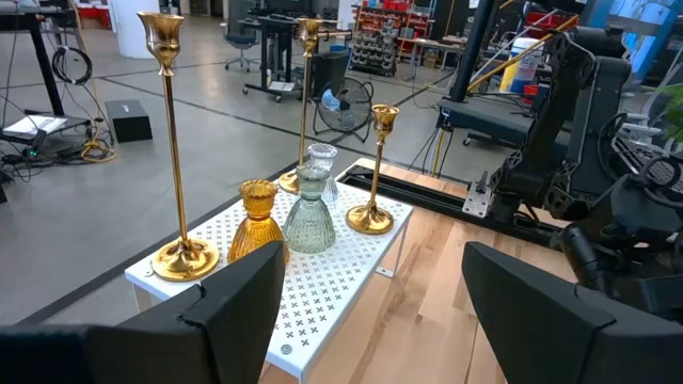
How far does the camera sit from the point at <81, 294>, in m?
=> Close to 1.465m.
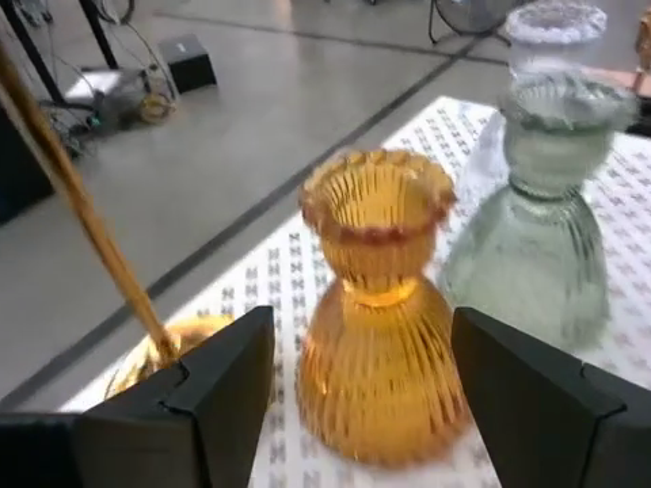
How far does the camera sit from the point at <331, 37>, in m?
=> Close to 3.150m.
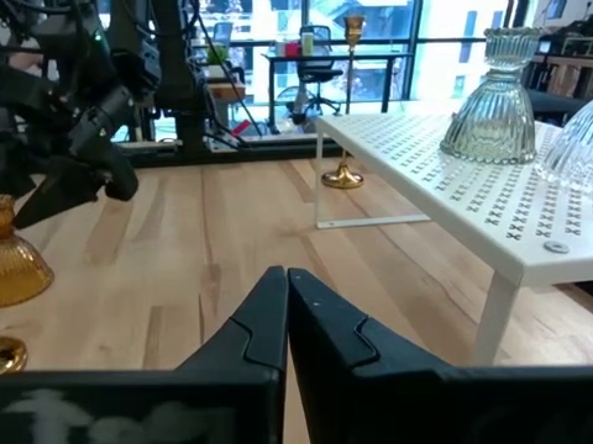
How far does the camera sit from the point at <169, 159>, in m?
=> Close to 0.716m.
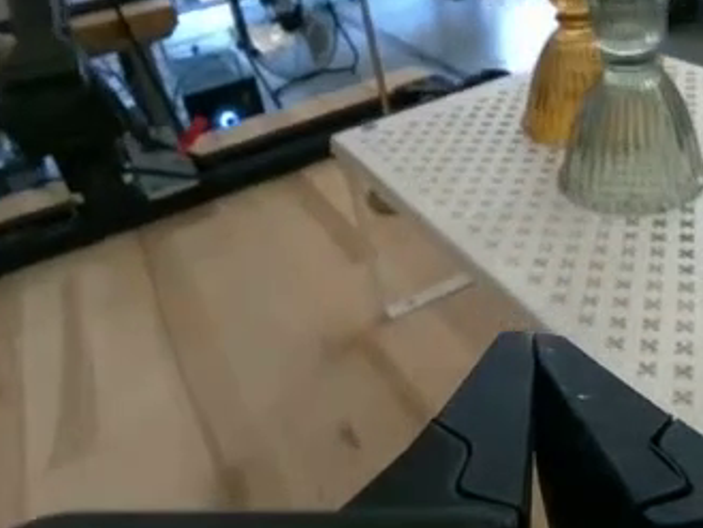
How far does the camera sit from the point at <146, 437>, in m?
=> Close to 0.455m.
